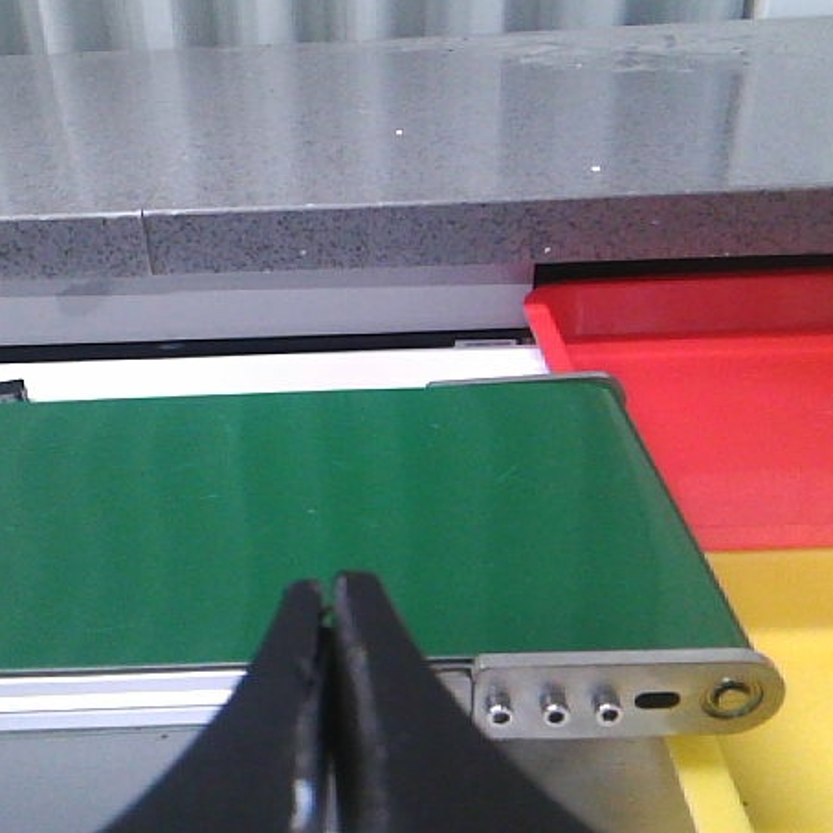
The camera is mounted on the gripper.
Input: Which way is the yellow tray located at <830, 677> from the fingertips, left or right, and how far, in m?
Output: About 0.167 m right.
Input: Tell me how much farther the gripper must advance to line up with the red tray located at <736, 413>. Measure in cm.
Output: 33.5 cm in the pointing direction.
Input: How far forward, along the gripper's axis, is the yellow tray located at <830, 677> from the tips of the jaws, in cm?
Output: That'd be 16.0 cm.
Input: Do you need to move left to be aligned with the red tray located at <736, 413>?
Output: no
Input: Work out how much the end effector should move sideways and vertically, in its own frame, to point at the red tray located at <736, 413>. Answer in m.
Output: The gripper should go 0.203 m right and 0.098 m down.
